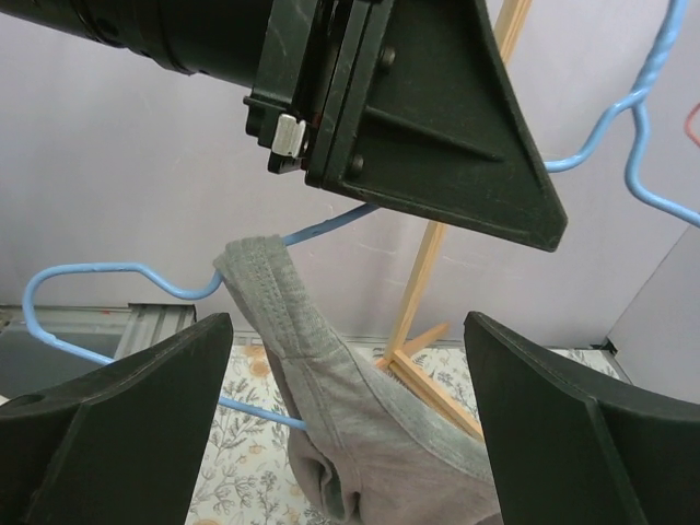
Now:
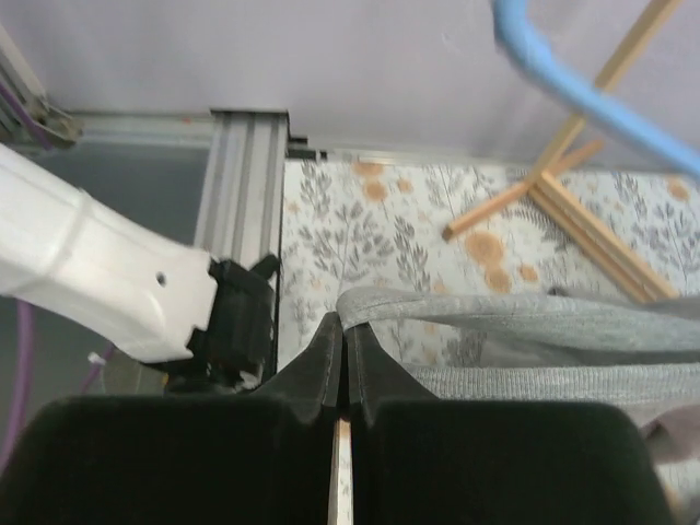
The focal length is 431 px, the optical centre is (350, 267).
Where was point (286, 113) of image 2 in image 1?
[192, 305]
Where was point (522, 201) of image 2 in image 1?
[385, 374]
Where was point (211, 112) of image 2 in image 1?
[129, 305]
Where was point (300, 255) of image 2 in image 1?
hidden
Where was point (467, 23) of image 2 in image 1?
[325, 244]
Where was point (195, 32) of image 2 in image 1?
[119, 249]
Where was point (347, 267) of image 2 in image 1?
[227, 436]
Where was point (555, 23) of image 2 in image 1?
[387, 244]
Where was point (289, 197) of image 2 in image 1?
hidden
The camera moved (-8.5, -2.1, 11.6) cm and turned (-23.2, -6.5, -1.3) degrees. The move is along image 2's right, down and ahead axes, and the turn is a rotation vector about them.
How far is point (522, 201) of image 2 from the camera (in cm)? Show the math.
Same point in image 1: (385, 374)
Lens distortion: small
With the camera's turn undone = (385, 374) rotated by (23.2, 6.5, 1.3) degrees = (434, 198)
Parallax in x = 434 - 522 = -88 px
Pixels from centre = 434 - 350 = 84 px
Depth = (focal length * move right - pixels from centre * move ahead) / parallax = (431 * (-8.5) - 84 * 11.6) / (-88) = (-3663.5 - 974.4) / (-88) = -4637.9 / (-88) = 52.7 cm
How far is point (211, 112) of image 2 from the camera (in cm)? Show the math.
Same point in image 1: (129, 305)
Lens distortion: small
With the camera's turn undone = (129, 305) rotated by (23.2, 6.5, 1.3) degrees = (180, 123)
Parallax in x = 180 - 211 = -31 px
Pixels from centre = 180 - 350 = -170 px
Depth = (focal length * move right - pixels from centre * move ahead) / parallax = (431 * (-8.5) - (-170) * 11.6) / (-31) = (-3663.5 - (-1972)) / (-31) = -1691.5 / (-31) = 54.6 cm
